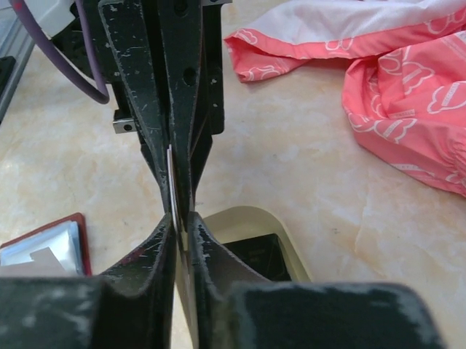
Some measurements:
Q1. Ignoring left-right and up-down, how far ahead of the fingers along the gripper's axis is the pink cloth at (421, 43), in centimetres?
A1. 19.5

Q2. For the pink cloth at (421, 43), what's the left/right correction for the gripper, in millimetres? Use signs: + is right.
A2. +215

